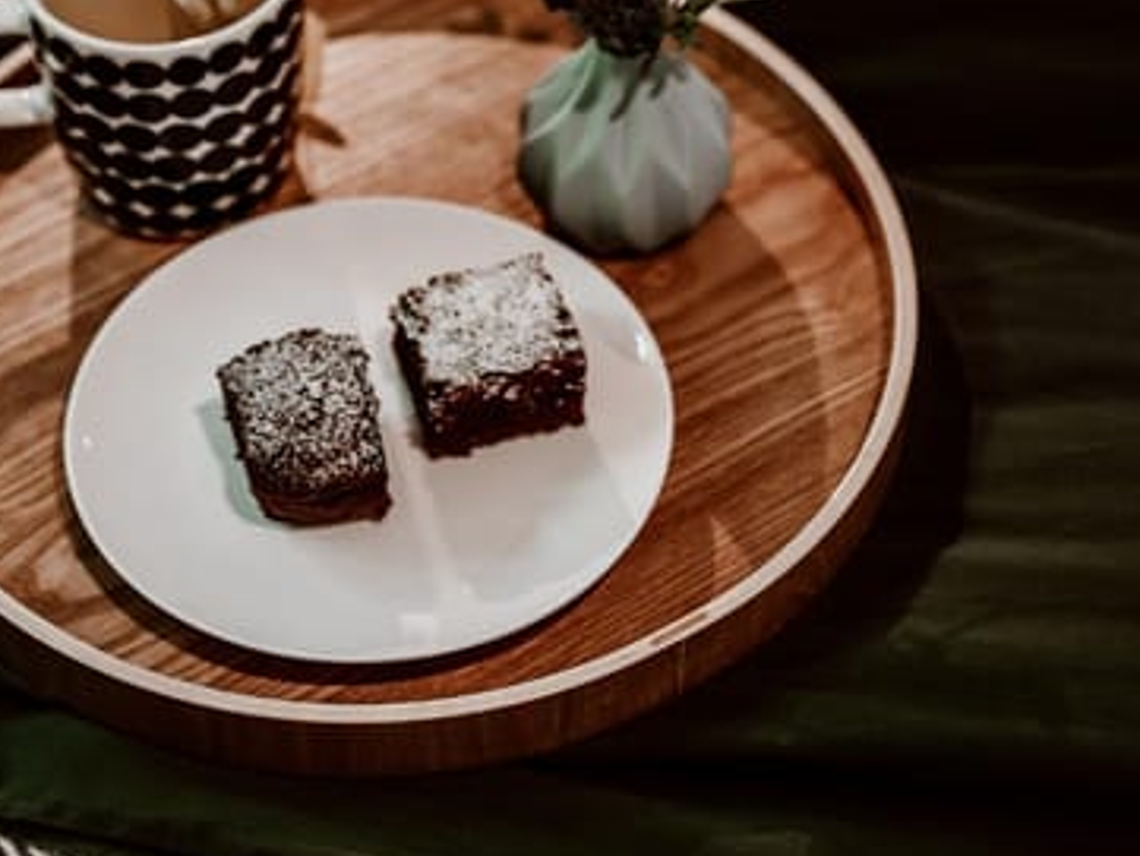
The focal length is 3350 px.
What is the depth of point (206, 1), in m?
1.069
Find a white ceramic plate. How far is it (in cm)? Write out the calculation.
Pixel: (440, 510)
Opposite edges: (67, 421), (661, 465)
Span in the image = sqrt((661 - 67)**2 + (465 - 421)**2) = 596 px
Actual span ~ 18.0 cm
Depth = focal length * actual span / span in the image = 3350 * 18.0 / 596 = 101.2 cm
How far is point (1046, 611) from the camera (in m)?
0.996
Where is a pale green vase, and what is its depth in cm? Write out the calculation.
Pixel: (623, 150)
Opposite edges: (522, 143), (727, 156)
Span in the image = sqrt((727 - 522)**2 + (156 - 143)**2) = 205 px
Actual span ~ 6.6 cm
Depth = focal length * actual span / span in the image = 3350 * 6.6 / 205 = 107.9 cm
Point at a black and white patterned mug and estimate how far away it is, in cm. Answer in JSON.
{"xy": [153, 39], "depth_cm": 107.0}
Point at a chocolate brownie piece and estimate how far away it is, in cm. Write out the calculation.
Pixel: (491, 355)
Opposite edges: (393, 342), (585, 361)
Span in the image = sqrt((585 - 393)**2 + (361 - 342)**2) = 193 px
Actual span ~ 5.8 cm
Depth = focal length * actual span / span in the image = 3350 * 5.8 / 193 = 100.7 cm
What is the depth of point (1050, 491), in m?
1.030
